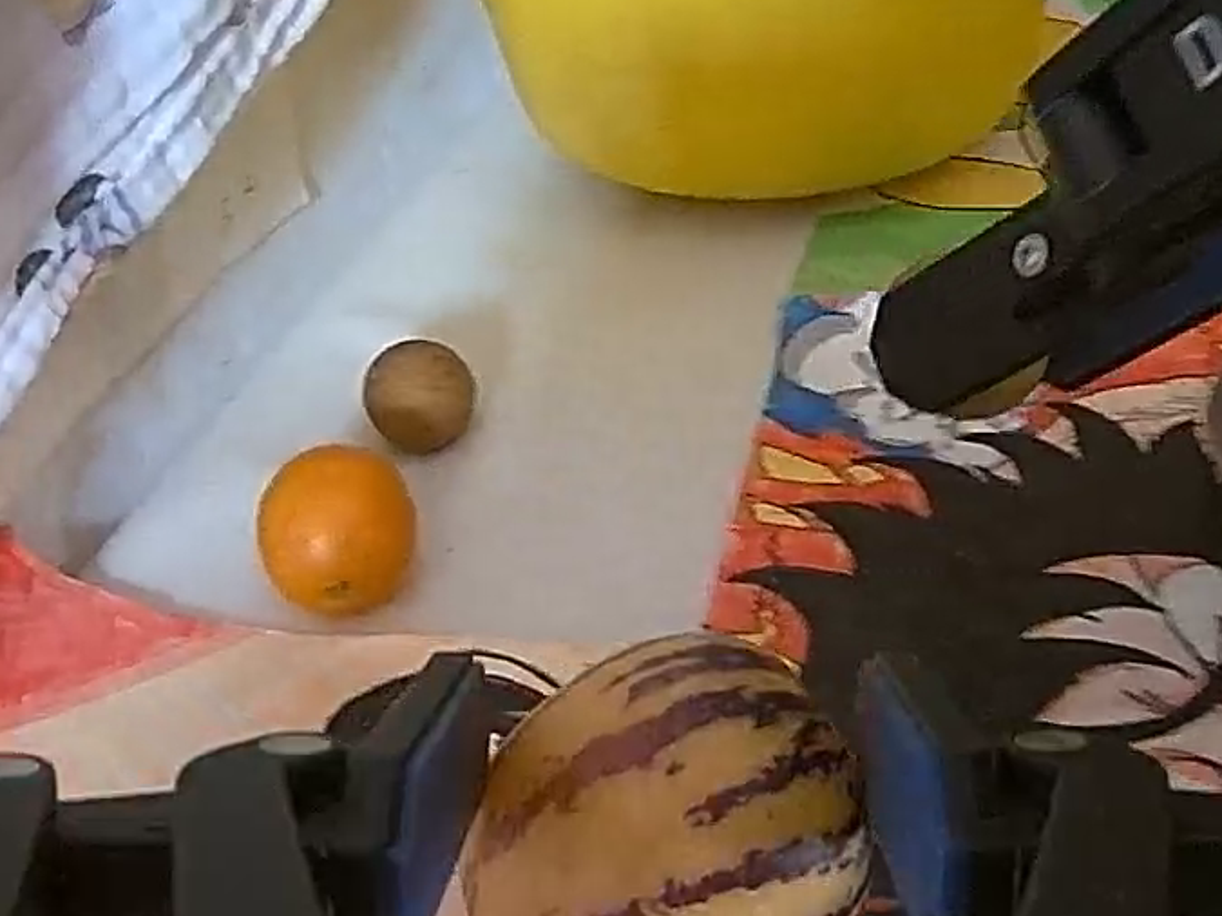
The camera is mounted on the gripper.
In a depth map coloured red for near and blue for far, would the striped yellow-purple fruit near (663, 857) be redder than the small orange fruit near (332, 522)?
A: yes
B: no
A
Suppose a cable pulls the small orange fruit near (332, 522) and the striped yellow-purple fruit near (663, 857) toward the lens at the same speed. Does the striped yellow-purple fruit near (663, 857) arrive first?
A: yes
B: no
A
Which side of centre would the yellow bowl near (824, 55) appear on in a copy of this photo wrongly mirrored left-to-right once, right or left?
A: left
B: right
A
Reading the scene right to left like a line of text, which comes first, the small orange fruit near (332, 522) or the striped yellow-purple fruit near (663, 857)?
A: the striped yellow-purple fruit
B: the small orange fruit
A
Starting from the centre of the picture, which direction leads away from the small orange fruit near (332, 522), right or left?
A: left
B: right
B
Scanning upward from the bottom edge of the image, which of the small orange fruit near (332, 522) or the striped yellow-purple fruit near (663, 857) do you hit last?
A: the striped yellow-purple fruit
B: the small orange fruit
B
